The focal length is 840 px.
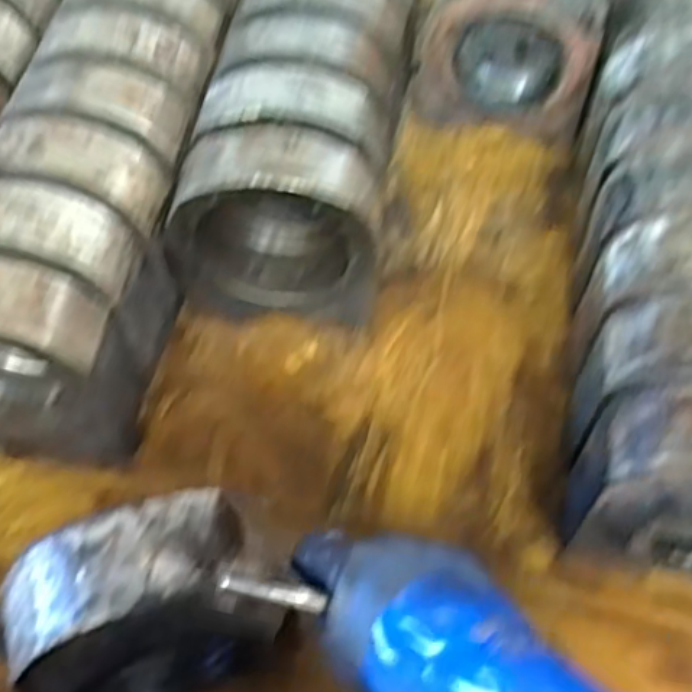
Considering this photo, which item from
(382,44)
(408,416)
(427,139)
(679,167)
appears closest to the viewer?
(679,167)

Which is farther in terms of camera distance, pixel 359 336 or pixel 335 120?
pixel 359 336

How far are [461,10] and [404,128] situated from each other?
21.9cm

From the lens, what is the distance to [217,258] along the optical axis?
1.03 metres

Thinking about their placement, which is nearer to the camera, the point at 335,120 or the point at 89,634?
the point at 89,634

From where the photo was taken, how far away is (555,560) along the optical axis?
2.875ft

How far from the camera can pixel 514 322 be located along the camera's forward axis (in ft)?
3.45

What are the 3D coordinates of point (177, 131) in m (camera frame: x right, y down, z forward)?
(-0.199, -0.254, 0.976)

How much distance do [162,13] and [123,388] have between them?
0.47 metres

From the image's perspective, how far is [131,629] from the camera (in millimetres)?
604

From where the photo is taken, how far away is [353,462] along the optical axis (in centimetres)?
93.6

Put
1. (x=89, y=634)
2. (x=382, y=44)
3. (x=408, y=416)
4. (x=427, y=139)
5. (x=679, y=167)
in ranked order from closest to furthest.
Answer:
(x=89, y=634) < (x=679, y=167) < (x=408, y=416) < (x=382, y=44) < (x=427, y=139)

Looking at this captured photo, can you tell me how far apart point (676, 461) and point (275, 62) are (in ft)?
2.00

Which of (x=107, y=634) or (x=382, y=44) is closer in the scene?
(x=107, y=634)

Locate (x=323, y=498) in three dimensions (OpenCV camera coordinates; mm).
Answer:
(-24, 165, 906)

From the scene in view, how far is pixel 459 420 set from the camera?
965 mm

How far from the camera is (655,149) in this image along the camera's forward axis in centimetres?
90.0

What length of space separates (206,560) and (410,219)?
0.66 metres

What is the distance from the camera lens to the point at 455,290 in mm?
1081

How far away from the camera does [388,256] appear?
1105 mm

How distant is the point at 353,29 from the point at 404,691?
33.31 inches

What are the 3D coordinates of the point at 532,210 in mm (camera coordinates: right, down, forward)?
(257, -188, 1161)

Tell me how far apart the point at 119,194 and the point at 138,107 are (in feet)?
0.41
